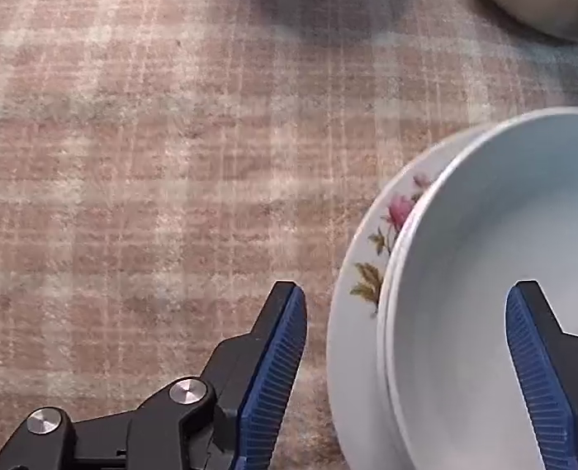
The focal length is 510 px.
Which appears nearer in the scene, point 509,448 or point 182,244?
point 509,448

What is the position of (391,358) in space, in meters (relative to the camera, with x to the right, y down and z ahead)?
(0.028, 0.035, 0.139)

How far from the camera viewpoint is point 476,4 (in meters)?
0.253

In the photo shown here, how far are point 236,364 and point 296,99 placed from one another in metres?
0.155

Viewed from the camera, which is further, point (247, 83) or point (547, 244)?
point (247, 83)

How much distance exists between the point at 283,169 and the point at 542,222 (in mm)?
112

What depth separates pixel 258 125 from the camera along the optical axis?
0.716 feet

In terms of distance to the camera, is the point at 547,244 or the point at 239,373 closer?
the point at 239,373

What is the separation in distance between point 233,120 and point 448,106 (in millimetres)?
103

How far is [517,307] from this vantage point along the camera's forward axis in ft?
0.342

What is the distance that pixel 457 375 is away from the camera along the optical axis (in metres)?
0.173

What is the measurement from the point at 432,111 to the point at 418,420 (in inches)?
5.83

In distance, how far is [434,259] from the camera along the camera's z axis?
0.163 meters

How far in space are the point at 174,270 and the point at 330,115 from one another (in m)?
0.097

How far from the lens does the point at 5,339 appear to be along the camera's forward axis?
0.598 feet

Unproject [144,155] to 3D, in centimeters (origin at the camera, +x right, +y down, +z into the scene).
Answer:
(-6.2, -3.2, 21.0)

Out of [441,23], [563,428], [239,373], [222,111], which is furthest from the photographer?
[441,23]

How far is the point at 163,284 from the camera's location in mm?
195

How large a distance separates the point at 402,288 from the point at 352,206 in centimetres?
7.4

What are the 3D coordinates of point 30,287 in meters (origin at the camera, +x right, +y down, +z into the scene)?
(-0.107, 0.024, 0.189)

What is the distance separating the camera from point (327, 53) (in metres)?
0.231

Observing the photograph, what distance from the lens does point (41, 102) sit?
0.209 metres

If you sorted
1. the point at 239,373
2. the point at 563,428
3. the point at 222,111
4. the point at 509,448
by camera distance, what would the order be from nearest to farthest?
the point at 563,428 < the point at 239,373 < the point at 509,448 < the point at 222,111
